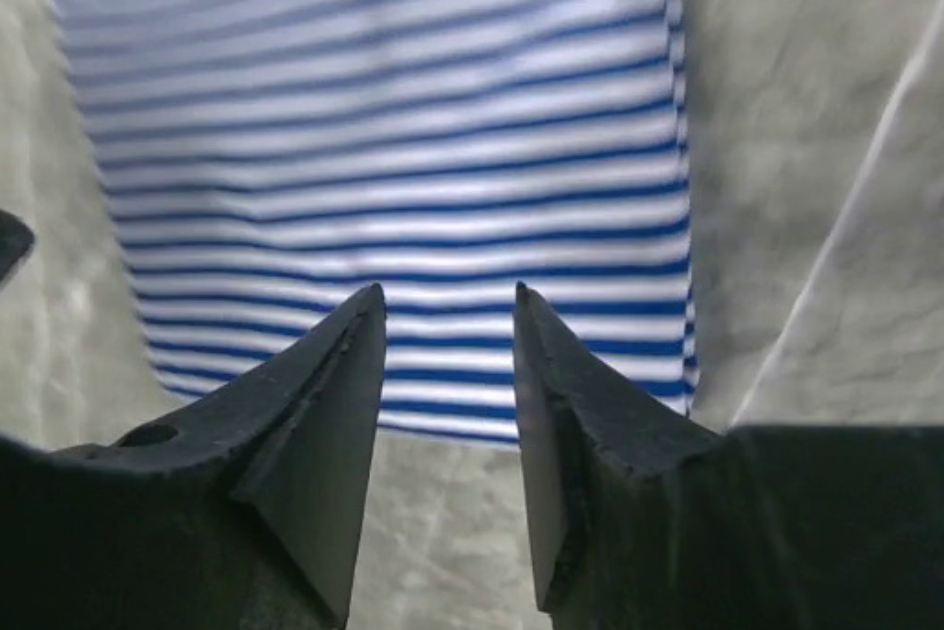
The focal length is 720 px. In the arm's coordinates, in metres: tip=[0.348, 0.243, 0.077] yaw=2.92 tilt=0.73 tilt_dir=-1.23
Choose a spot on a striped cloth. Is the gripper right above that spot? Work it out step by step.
Striped cloth: at (370, 15)
Spot straight below the gripper: (535, 239)
Gap right in the image ≈ -0.055 m
Gap up in the image ≈ 0.058 m
Image right, in the arm's axes = (cos(yaw), sin(yaw)) = (cos(2.92), sin(2.92)) = (-0.976, 0.220)
Image up, in the arm's axes = (-sin(yaw), cos(yaw)) = (-0.220, -0.976)
Move = gap right × image right + gap up × image up = -0.055 × (-0.976, 0.220) + 0.058 × (-0.220, -0.976) = (0.041, -0.069) m
Target = tip + move = (0.348, 0.243) + (0.041, -0.069) = (0.389, 0.174) m
Length of the move = √(0.041² + (-0.069)²) = 0.080 m
Lined up (within 0.02 m)? 0.080 ≥ 0.02, so no
